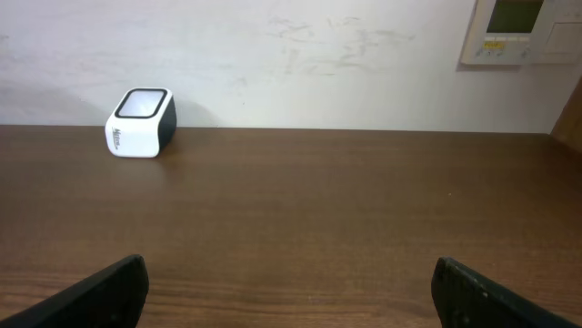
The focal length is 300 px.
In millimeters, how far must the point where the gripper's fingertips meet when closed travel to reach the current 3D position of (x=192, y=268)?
245

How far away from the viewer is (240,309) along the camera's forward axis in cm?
26.6

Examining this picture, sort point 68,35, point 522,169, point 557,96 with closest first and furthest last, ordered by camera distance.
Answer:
1. point 522,169
2. point 68,35
3. point 557,96

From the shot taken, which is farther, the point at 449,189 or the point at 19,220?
the point at 449,189

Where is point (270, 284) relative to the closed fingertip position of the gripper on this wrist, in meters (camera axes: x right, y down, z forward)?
(-0.017, 0.085, 0.195)

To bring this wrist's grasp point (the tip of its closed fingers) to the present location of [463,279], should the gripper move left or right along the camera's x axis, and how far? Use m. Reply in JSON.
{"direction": "right", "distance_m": 0.047}

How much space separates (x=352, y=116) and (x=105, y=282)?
59.6 cm

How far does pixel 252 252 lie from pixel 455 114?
0.536 metres

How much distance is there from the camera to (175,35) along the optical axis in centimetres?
54.7

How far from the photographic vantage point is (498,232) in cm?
36.2

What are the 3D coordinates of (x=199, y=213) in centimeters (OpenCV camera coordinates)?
(-11.5, 6.6, 38.3)

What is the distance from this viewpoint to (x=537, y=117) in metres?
0.630

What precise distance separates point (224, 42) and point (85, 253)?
0.413 m

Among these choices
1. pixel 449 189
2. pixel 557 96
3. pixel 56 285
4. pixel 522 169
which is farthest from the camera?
pixel 557 96

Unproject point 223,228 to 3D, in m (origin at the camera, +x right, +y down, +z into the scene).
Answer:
(-0.080, 0.080, 0.361)

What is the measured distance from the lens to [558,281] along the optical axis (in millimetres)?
300

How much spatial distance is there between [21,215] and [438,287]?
0.482 m

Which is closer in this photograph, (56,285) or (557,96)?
(56,285)

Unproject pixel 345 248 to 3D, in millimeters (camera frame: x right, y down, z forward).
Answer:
(64, 97, 335)

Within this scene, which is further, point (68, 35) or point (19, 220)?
point (68, 35)

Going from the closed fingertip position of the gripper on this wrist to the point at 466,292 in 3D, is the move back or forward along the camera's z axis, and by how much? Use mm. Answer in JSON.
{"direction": "back", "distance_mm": 17}

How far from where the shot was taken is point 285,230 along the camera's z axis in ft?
1.180

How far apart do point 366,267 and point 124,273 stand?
0.897ft

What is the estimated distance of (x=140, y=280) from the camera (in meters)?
0.091

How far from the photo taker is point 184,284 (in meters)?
0.289

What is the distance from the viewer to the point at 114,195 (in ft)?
1.360

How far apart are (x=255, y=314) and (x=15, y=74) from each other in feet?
2.232
